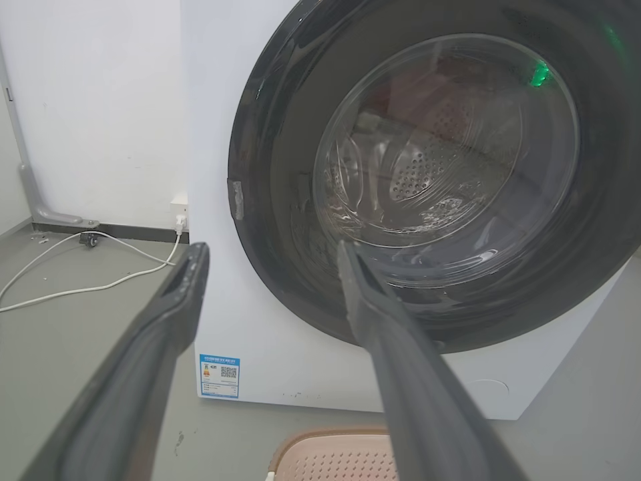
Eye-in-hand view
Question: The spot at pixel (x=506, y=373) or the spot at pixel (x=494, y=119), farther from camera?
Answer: spot at pixel (x=506, y=373)

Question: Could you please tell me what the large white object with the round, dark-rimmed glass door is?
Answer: A front-loading washing machine

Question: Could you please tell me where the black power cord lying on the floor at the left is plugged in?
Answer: The cord is white, and it's plugged in by the wall.

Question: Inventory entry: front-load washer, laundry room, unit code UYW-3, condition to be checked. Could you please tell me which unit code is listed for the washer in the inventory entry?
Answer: The unit code listed for the washer is UYW-3.

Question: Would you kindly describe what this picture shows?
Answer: Two gray gripper fingers reach toward a white front-loading washing machine on a gray floor, with a pink perforated basket at the bottom and a white cord plugged in at the left.

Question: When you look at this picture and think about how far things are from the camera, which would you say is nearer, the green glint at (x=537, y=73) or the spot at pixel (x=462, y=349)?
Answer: green glint at (x=537, y=73)

